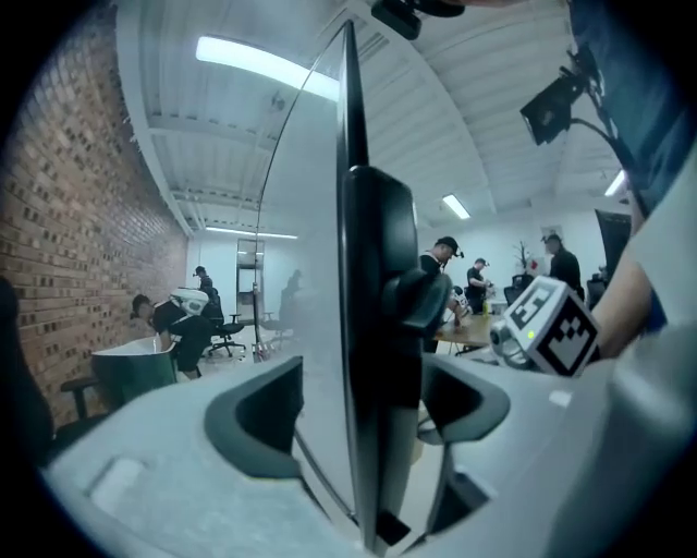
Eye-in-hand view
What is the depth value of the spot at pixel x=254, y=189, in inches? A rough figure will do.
87 in.

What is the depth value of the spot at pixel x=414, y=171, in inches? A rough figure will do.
79 in.

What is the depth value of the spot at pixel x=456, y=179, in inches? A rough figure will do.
80 in.

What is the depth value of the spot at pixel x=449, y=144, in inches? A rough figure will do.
56 in.

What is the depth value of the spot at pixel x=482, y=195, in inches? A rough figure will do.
90 in.

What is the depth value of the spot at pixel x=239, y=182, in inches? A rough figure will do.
78 in.

